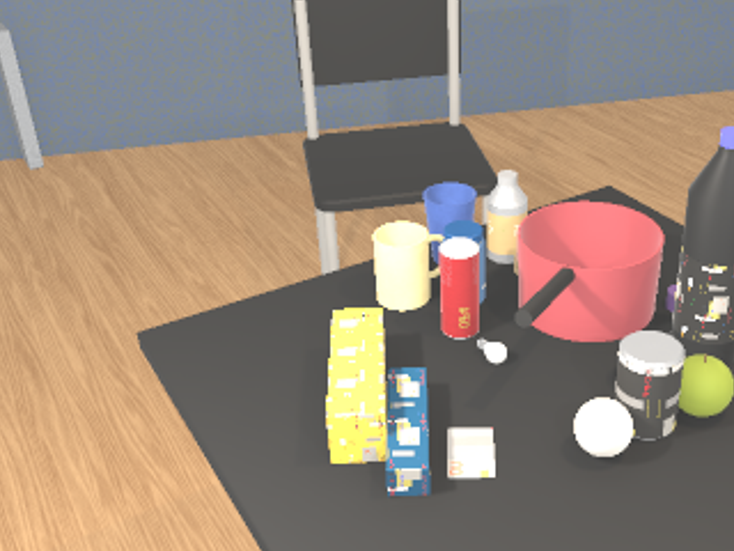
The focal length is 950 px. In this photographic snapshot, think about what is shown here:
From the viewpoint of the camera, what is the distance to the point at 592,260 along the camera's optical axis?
142.0cm

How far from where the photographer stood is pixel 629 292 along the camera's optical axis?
123.5 cm

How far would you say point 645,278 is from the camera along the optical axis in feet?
4.070

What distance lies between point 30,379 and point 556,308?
1.633 m

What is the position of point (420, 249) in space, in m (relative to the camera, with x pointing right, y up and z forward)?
(0.077, 0.037, 1.331)

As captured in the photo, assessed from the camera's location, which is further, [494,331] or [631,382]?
[494,331]

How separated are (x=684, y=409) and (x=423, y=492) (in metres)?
0.333

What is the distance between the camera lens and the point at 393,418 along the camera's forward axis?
1.100 meters

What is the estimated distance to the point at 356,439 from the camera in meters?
1.080

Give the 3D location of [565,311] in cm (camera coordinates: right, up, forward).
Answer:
(26.6, -4.8, 125.7)

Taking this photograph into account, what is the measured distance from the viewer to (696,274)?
1.144 m

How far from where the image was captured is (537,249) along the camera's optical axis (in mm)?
1392

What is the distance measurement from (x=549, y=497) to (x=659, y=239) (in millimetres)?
443

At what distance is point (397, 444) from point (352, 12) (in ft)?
5.116

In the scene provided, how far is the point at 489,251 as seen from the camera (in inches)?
58.11

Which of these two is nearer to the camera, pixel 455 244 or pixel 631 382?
pixel 631 382

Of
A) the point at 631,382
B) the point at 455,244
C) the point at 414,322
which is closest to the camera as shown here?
the point at 631,382
